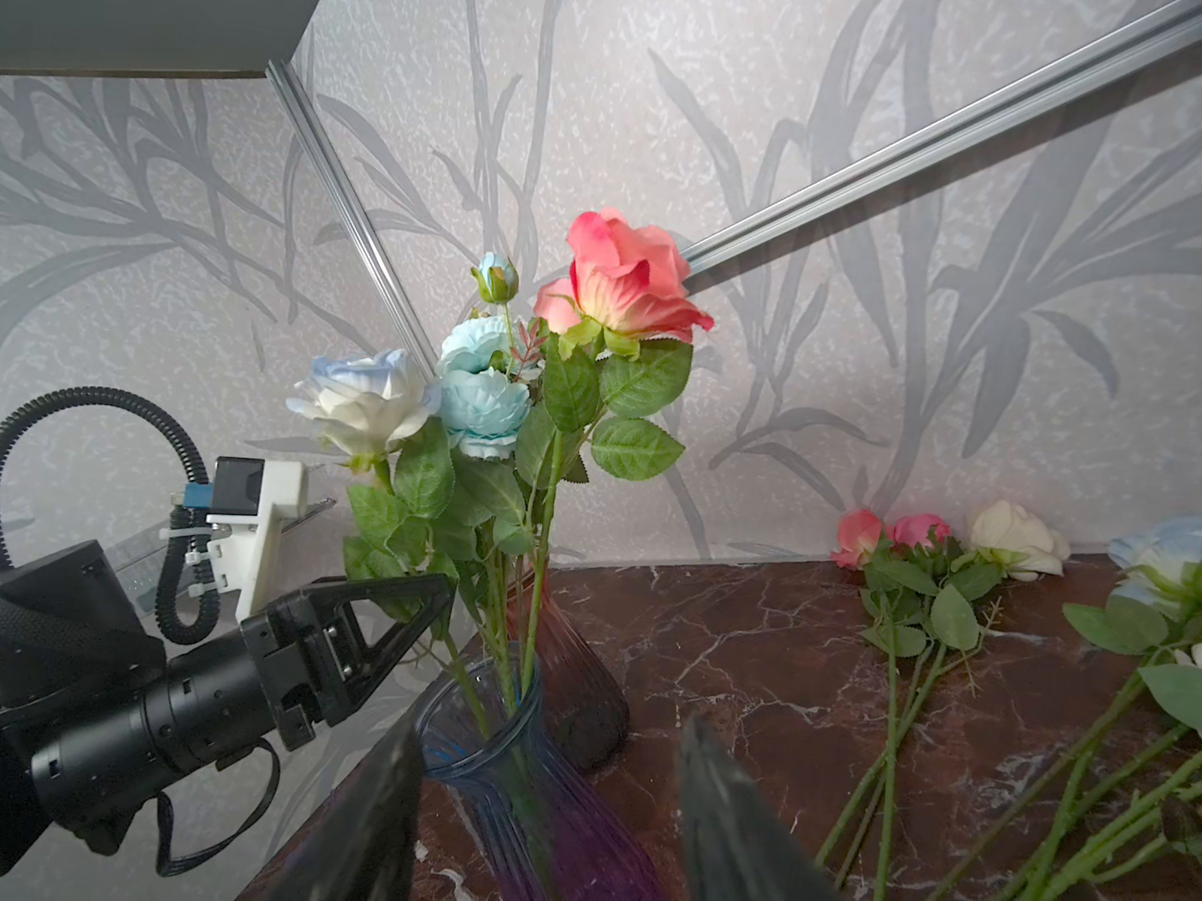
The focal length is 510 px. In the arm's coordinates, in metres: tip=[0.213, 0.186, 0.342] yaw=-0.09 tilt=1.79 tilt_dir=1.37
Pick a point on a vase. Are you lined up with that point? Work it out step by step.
Vase: pixel (558, 849)
Going straight down, the gripper lands: below the picture
Error right in the picture ≈ -0.094 m
Error up in the picture ≈ 0.191 m
Picture right, in the arm's axes = (cos(yaw), sin(yaw)) = (cos(-0.09), sin(-0.09)) = (0.996, -0.090)
Picture up, in the arm's axes = (-sin(yaw), cos(yaw)) = (0.090, 0.996)
Move = error right × picture right + error up × picture up = -0.094 × (0.996, -0.090) + 0.191 × (0.090, 0.996) = (-0.076, 0.199) m
Goal = tip + move = (0.213, 0.186) + (-0.076, 0.199) = (0.137, 0.385) m
Distance to move = √((-0.076)² + 0.199²) = 0.213 m
Lined up (within 0.02 m)? 0.213 ≥ 0.02, so no
